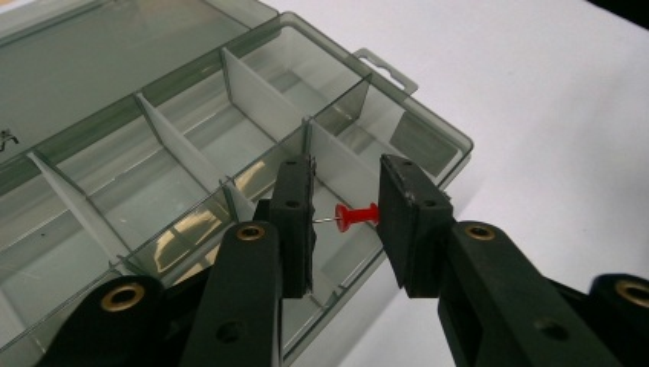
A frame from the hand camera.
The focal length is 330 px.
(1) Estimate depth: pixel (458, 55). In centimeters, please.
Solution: 25.4cm
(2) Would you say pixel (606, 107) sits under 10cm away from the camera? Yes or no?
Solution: No
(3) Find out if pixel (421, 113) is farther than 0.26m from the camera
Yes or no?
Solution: No
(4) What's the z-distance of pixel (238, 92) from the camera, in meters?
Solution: 0.190m
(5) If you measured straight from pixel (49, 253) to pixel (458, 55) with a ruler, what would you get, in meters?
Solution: 0.283m
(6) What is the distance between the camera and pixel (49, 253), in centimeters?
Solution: 15.2cm
